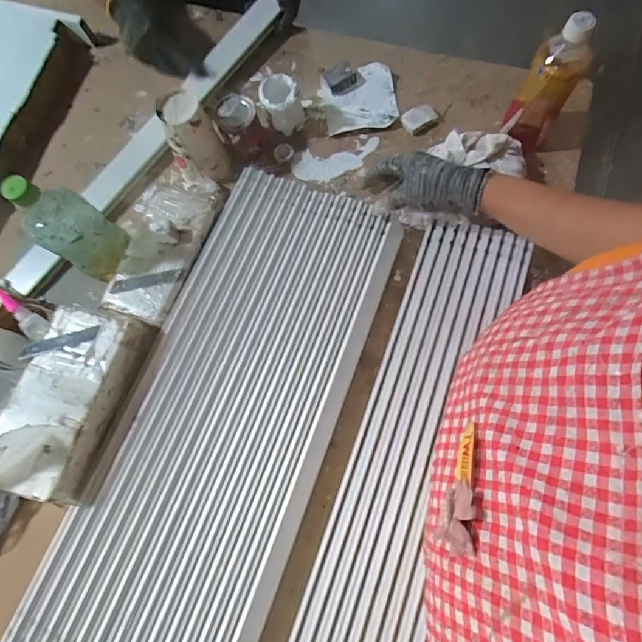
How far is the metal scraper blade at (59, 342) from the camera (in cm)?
50.9
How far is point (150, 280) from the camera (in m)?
0.564
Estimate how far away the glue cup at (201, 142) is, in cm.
62.6
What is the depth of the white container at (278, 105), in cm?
65.4
